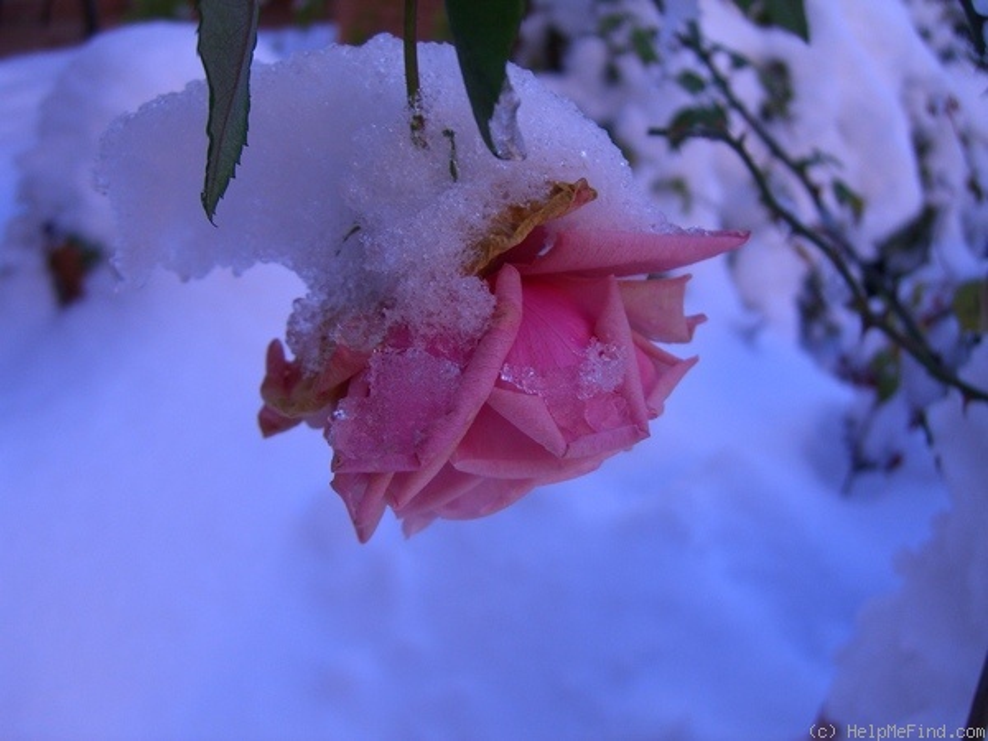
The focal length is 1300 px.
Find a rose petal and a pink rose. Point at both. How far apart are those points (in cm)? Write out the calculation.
Rose petal: pixel (468, 387), depth ≈ 22.5 cm
Pink rose: pixel (511, 379), depth ≈ 23.2 cm
Offset in the image plane ≈ 0.8 cm
Depth offset = 23.2 - 22.5 = 0.7 cm
Straight-line distance = √(offset in the image plane² + depth offset²) = √(0.8² + 0.7²) = 1.1 cm
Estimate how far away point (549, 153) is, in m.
0.250
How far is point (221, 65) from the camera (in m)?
0.210
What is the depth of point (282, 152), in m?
0.268
